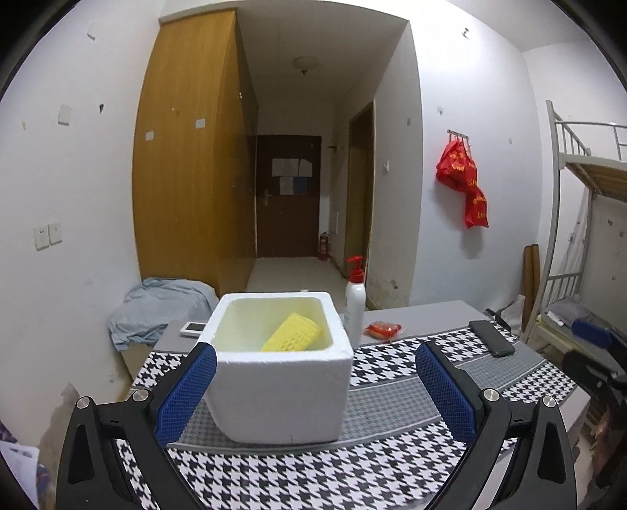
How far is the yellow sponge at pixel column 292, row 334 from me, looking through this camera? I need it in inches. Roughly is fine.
13
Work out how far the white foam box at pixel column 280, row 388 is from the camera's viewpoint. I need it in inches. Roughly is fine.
9
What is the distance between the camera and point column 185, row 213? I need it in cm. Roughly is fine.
128
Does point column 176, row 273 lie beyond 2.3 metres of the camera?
no
